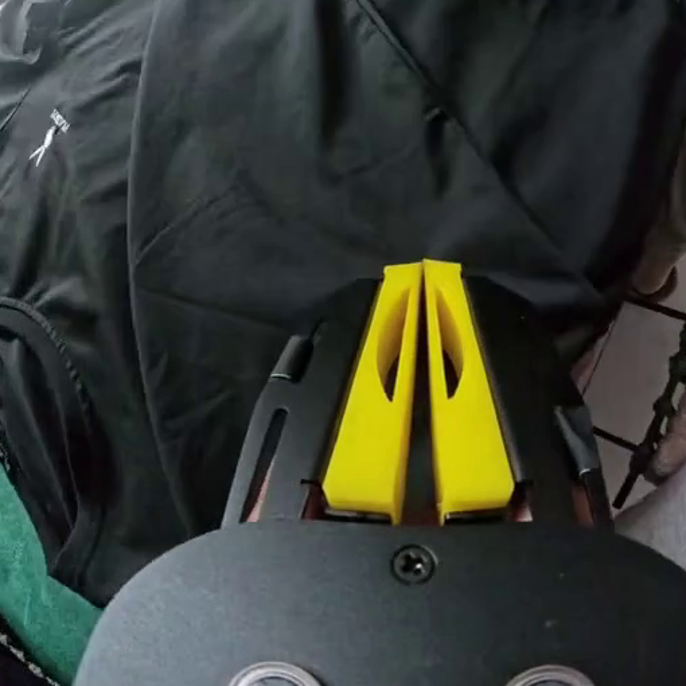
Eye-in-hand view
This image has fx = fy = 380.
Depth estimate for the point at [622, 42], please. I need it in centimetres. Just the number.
17.8

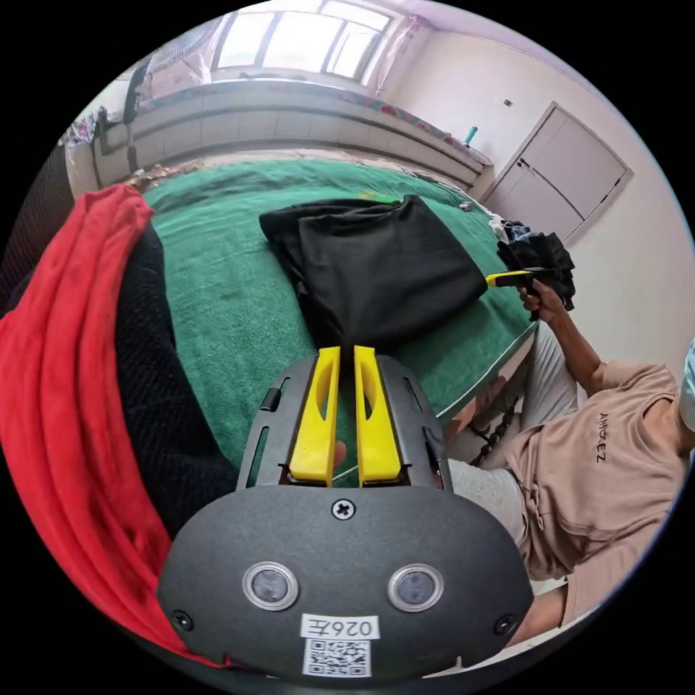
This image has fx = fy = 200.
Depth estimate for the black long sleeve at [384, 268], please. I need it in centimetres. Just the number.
29.2

